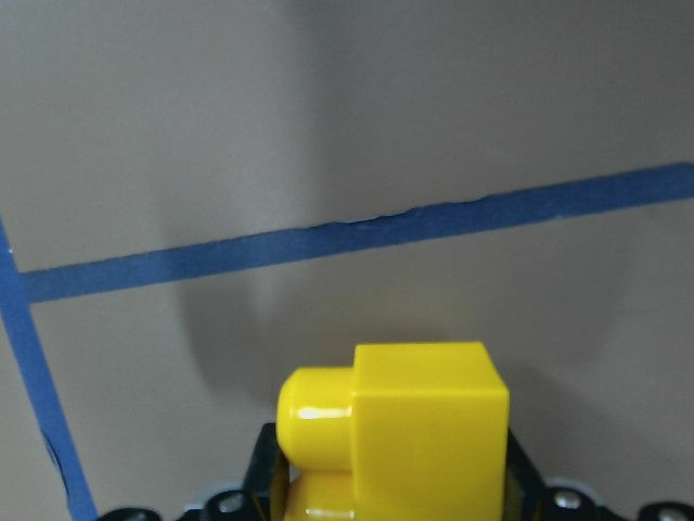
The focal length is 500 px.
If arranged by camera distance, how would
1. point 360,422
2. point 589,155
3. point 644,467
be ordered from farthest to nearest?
1. point 644,467
2. point 589,155
3. point 360,422

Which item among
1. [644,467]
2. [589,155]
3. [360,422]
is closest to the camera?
[360,422]

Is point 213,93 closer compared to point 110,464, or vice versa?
point 213,93

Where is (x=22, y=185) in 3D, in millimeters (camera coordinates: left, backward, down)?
(102, -157, -24)

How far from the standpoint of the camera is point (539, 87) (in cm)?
14.2

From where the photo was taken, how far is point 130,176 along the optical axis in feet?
0.507

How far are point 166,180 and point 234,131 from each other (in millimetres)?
26

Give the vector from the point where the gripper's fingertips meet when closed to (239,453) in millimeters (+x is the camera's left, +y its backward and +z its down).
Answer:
(51, -14, 8)

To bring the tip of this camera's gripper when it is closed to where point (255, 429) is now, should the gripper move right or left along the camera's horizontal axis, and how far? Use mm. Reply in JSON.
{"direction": "left", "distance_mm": 45}

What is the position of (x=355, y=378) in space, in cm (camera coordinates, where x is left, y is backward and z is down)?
(-0.1, -13.0, 3.0)

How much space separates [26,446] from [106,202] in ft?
0.316

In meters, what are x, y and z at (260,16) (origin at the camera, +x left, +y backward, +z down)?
(0.025, -0.141, -0.069)

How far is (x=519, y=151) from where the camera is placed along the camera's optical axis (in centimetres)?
14.6

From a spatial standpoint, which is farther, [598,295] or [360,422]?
[598,295]

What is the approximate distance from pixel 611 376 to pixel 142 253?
0.507 feet

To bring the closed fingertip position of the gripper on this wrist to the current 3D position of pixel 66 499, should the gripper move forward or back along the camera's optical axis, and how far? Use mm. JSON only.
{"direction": "forward", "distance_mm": 24}

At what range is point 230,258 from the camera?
0.521 ft

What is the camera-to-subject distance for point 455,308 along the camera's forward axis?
158 millimetres

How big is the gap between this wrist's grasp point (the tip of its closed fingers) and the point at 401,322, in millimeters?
38

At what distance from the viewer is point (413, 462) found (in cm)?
12.4

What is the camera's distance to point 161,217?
6.18 inches

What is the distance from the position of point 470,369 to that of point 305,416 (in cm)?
4.5

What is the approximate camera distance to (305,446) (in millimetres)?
132

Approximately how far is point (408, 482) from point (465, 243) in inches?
2.74

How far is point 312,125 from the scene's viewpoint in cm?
14.8

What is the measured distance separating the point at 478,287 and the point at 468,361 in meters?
0.029
